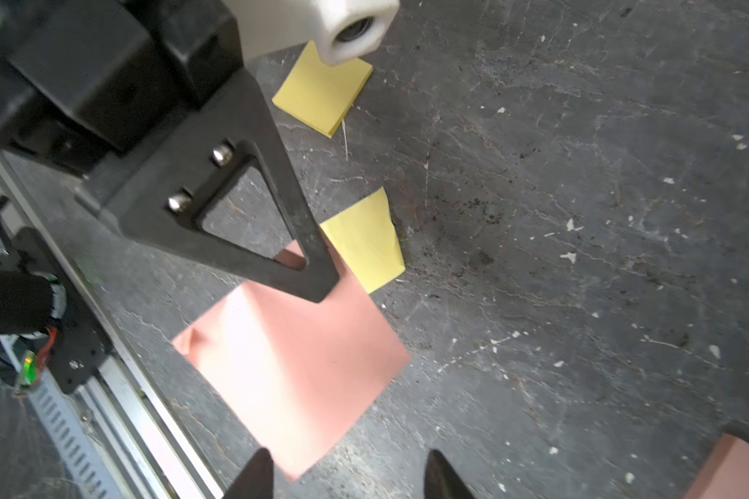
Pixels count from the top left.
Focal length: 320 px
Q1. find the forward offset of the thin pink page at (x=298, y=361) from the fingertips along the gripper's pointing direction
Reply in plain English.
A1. 4.6 cm more.

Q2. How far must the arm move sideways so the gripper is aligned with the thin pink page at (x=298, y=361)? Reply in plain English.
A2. Maybe 2.4 cm to the left.

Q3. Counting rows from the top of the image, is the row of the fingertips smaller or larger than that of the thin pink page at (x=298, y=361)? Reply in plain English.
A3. The row number is larger for the fingertips.

